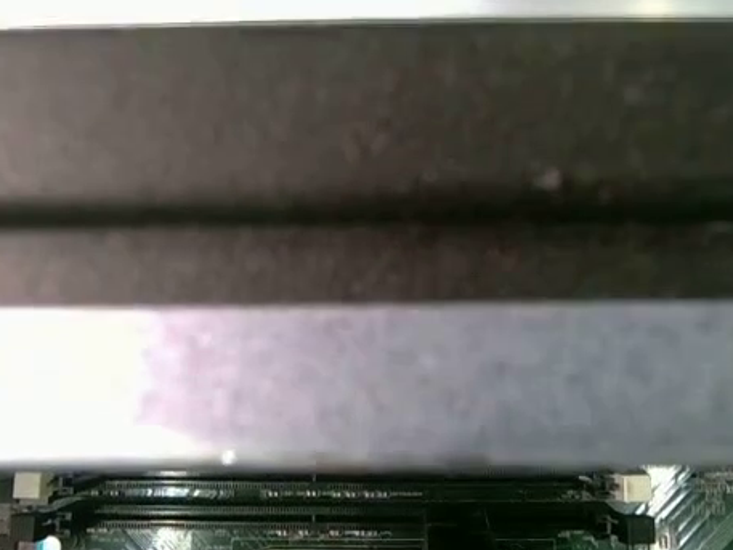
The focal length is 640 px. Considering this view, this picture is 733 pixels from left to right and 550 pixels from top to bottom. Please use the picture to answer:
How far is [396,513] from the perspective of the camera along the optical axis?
167 mm

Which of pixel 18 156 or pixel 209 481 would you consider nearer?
pixel 18 156

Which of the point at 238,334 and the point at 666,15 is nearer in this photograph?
the point at 238,334

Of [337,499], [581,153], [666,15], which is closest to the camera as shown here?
[581,153]

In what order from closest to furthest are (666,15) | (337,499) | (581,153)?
(581,153), (337,499), (666,15)

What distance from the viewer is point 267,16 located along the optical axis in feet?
0.702

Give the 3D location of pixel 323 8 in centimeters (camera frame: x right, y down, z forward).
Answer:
(-1.4, -8.9, 21.3)

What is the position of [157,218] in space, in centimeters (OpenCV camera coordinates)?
(-0.8, -0.2, 2.7)

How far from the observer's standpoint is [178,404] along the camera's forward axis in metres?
0.026

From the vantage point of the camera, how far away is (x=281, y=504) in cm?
17.0

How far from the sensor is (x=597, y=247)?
0.98 inches

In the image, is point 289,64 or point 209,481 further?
point 209,481

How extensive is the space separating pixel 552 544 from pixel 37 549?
13.4 centimetres

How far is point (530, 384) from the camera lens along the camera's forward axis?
2.5 centimetres

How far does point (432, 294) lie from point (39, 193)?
1.7cm

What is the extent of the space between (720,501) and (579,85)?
6.85 inches

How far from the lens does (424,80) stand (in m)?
0.025

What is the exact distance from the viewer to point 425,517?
166mm

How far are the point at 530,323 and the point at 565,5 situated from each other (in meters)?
0.212

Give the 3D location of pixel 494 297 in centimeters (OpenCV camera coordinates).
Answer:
(0.5, 0.1, 2.5)

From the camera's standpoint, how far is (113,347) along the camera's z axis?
1.06 inches

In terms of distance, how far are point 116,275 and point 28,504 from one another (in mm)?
163
